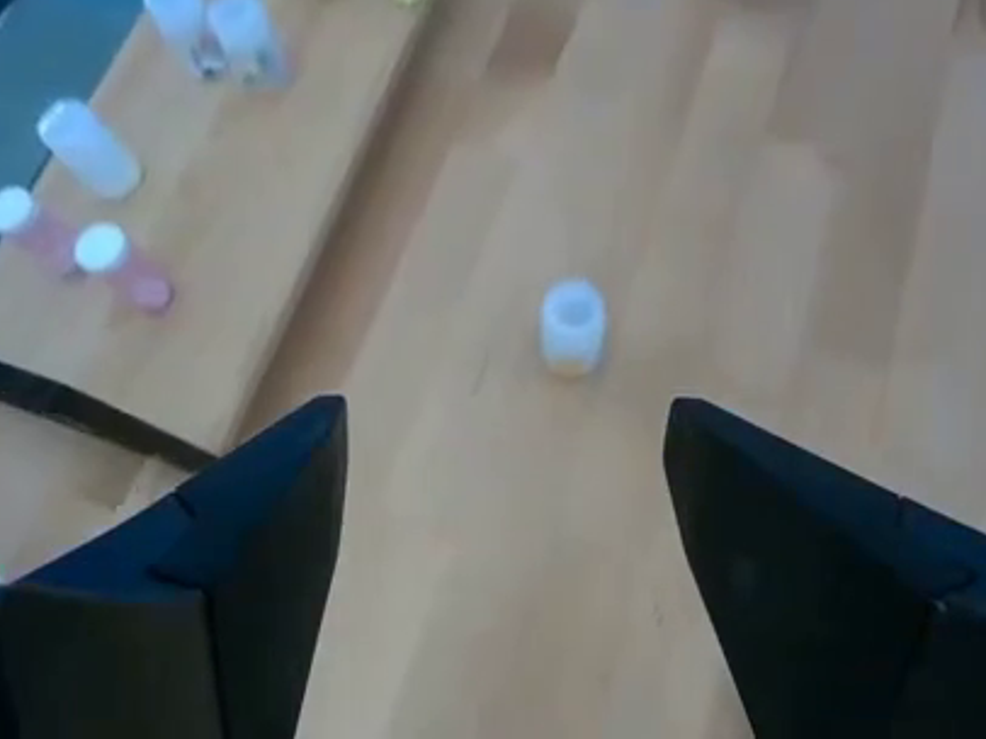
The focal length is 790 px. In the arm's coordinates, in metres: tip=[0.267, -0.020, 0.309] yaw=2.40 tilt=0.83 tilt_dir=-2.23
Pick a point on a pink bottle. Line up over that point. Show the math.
Pink bottle: at (20, 219)
Where the gripper would land: (519, 642)
Offset right in the picture ≈ -0.253 m
Offset up in the picture ≈ 0.202 m
Picture right, in the arm's axes = (cos(yaw), sin(yaw)) = (cos(2.40), sin(2.40)) = (-0.737, 0.675)
Picture up, in the arm's axes = (-sin(yaw), cos(yaw)) = (-0.675, -0.737)
Move = offset right * picture right + offset up * picture up = -0.253 * (-0.737, 0.675) + 0.202 * (-0.675, -0.737) = (0.050, -0.320) m
New position = tip + move = (0.267, -0.020) + (0.050, -0.320) = (0.317, -0.340) m
Length of the move = sqrt(0.050^2 + (-0.320)^2) = 0.324 m
Lined up before moving (within 0.02 m)? 0.324 >= 0.02, so no
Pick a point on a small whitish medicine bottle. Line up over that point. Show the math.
Small whitish medicine bottle: at (78, 139)
Where the gripper would land: (519, 642)
Offset right in the picture ≈ -0.233 m
Offset up in the picture ≈ 0.256 m
Picture right, in the arm's axes = (cos(yaw), sin(yaw)) = (cos(2.40), sin(2.40)) = (-0.737, 0.675)
Picture up, in the arm's axes = (-sin(yaw), cos(yaw)) = (-0.675, -0.737)
Move = offset right * picture right + offset up * picture up = -0.233 * (-0.737, 0.675) + 0.256 * (-0.675, -0.737) = (-0.001, -0.346) m
New position = tip + move = (0.267, -0.020) + (-0.001, -0.346) = (0.266, -0.366) m
Length of the move = sqrt((-0.001)^2 + (-0.346)^2) = 0.346 m
Lined up before moving (within 0.02 m)? 0.346 >= 0.02, so no
